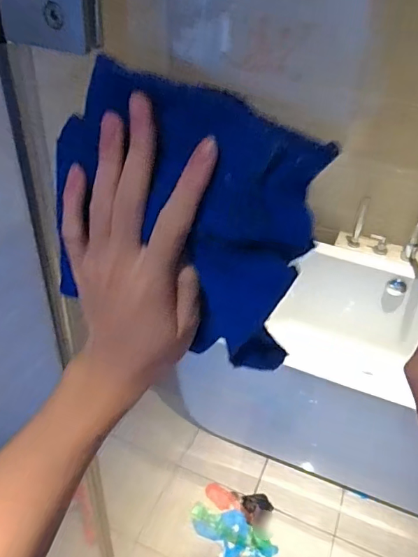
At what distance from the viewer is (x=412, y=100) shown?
1.624 metres

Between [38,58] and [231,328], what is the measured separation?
18.2 cm

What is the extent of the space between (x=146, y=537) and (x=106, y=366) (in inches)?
54.12

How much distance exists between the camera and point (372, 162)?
173.0 centimetres

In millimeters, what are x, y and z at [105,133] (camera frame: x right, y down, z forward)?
(-54, -75, 237)

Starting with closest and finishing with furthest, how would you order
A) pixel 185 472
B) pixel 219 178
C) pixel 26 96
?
1. pixel 219 178
2. pixel 26 96
3. pixel 185 472

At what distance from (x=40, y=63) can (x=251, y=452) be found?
1.721 metres

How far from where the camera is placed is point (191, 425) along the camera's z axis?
177.4 cm

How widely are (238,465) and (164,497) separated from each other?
0.300 m

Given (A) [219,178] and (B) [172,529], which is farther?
(B) [172,529]

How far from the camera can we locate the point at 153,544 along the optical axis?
1.413m

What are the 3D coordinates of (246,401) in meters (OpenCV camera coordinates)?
(0.146, 0.480, 1.775)

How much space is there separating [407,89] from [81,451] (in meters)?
1.707

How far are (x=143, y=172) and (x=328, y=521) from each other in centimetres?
161.8

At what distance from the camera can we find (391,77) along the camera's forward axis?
1.616m

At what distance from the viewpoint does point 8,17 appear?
0.789 feet

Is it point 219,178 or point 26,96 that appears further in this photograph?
point 26,96

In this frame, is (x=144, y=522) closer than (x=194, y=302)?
No

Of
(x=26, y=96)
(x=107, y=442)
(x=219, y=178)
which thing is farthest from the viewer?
(x=107, y=442)

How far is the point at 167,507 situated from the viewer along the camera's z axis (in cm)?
150.6

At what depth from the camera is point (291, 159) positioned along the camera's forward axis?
0.201 meters

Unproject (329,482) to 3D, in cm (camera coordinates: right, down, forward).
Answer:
(45.0, 76.1, 169.3)

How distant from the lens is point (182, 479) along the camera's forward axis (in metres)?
1.590
